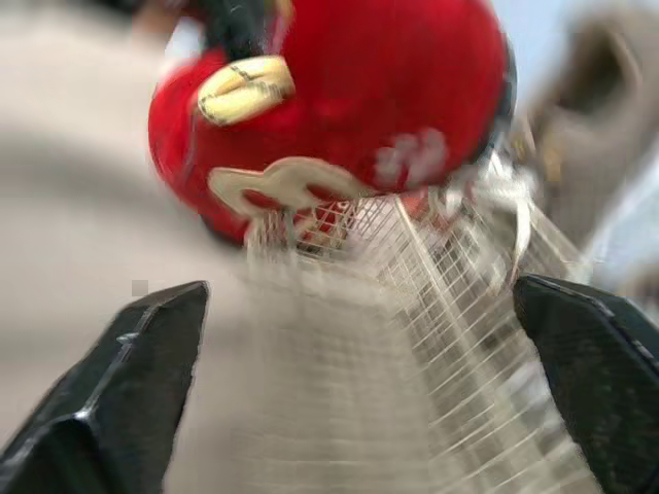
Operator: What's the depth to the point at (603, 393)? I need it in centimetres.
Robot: 6.8 centimetres
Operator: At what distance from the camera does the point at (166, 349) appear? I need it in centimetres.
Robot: 7.5 centimetres
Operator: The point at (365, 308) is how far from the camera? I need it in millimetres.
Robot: 369 millimetres
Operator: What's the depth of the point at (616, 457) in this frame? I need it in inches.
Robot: 2.6 inches
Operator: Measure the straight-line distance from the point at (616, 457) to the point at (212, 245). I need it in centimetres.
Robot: 33.2 centimetres
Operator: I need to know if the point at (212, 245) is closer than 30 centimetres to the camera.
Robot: No
